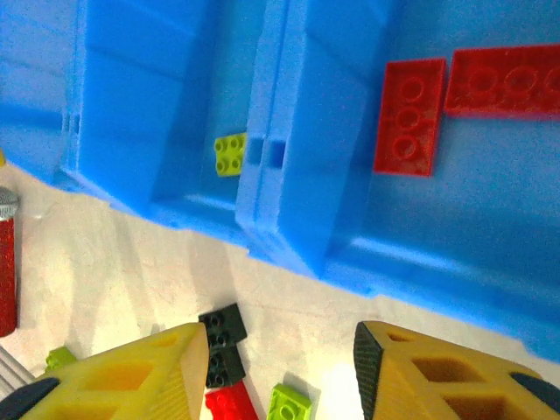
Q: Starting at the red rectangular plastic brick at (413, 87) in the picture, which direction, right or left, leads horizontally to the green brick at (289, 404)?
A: Left
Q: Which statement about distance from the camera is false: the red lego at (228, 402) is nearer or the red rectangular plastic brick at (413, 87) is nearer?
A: The red lego is nearer
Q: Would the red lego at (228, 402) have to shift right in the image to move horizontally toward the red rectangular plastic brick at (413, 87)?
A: Yes
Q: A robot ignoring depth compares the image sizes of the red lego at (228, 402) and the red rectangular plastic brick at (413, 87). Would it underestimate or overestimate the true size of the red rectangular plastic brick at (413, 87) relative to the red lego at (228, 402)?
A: Overestimate
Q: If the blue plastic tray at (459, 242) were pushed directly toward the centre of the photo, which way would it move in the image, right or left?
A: Left
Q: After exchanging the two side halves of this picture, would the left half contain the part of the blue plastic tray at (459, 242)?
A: Yes
